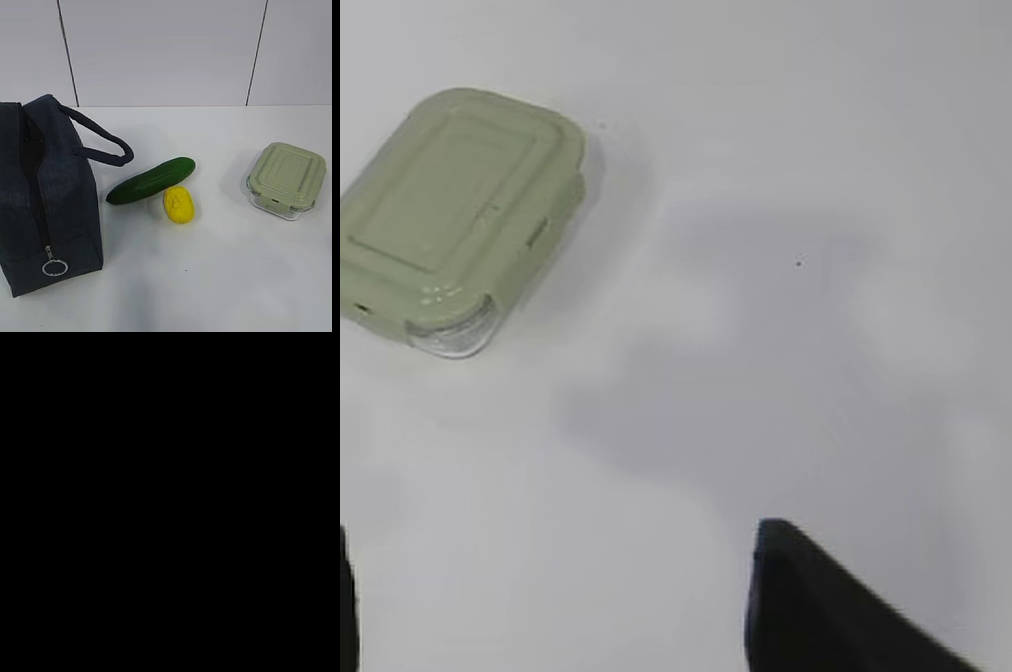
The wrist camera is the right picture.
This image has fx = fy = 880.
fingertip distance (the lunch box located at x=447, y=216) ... 32.1 centimeters
